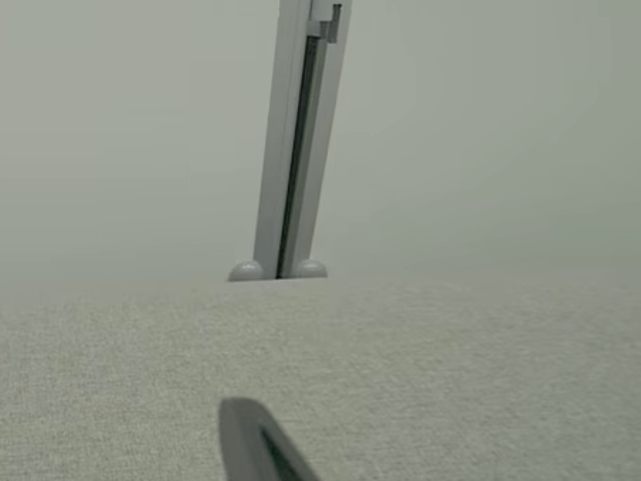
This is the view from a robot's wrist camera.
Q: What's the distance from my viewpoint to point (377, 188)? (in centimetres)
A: 84.6 centimetres.
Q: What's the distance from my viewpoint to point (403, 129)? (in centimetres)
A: 82.9 centimetres.
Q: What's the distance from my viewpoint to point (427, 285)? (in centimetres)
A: 48.9 centimetres.
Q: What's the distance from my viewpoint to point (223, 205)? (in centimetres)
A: 79.5 centimetres.
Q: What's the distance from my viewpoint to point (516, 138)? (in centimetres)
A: 87.3 centimetres.
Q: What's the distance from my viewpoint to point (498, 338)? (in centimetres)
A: 42.2 centimetres.
